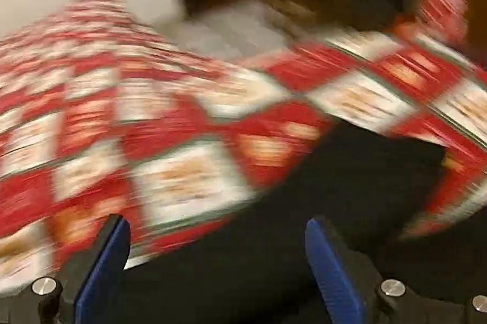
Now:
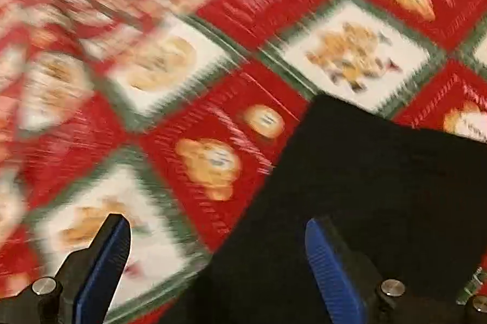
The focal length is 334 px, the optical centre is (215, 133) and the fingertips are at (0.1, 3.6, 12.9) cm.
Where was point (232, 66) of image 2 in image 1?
[284, 100]
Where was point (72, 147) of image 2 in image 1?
[165, 130]
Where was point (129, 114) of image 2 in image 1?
[209, 116]
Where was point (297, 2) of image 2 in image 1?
[331, 70]
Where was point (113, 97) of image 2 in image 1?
[199, 106]
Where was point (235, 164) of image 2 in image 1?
[281, 150]
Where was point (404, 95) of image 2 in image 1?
[391, 126]
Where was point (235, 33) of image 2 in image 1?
[288, 82]
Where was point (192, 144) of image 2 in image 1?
[252, 137]
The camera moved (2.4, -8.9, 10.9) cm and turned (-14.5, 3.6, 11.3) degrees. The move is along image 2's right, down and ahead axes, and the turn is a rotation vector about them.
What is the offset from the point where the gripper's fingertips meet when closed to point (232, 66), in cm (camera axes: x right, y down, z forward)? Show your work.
Match in image 1: (284, 100)
Lens distortion: small
Corrected for the turn = (284, 100) rotated by (14.5, -3.6, -11.3) degrees = (249, 0)
Shift in y = 0 − 66 = -66 px
Pixels from centre = 0 − 133 = -133 px
Depth = (focal length × move down − pixels from centre × move ahead) / shift = (334 × (-8.9) − (-133) × 10.9) / (-66) = (-2972.6 − (-1449.7)) / (-66) = -1522.9 / (-66) = 23.1 cm
Right of the camera = (x − centre x) × depth / focal length = (232 − 215) × 23.1 / 334 = 1.2 cm
Down from the camera = (y − centre y) × depth / focal length = (66 − 133) × 23.1 / 334 = -4.6 cm
Offset = (right, down, depth) − fingertips = (1.2, -4.6, 23.1) − (0.1, 3.6, 12.9) = (1.1, -8.2, 10.2) cm
If I closed now, would that point be between the fingertips? no
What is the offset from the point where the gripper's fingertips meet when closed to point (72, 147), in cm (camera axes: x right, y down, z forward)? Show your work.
Match in image 1: (165, 130)
Lens distortion: small
Corrected for the turn = (165, 130) rotated by (14.5, -3.6, -11.3) degrees = (133, 56)
Shift in y = 56 − 147 = -91 px
Pixels from centre = 56 − 133 = -77 px
Depth = (focal length × move down − pixels from centre × move ahead) / shift = (334 × (-8.9) − (-77) × 10.9) / (-91) = (-2972.6 − (-839.3)) / (-91) = -2133.3 / (-91) = 23.4 cm
Right of the camera ≈ -10.8 cm
Down from the camera ≈ 1.1 cm
Offset = (right, down, depth) − fingertips = (-10.8, 1.1, 23.4) − (0.1, 3.6, 12.9) = (-10.9, -2.5, 10.5) cm
If I closed now, would that point be between the fingertips? no
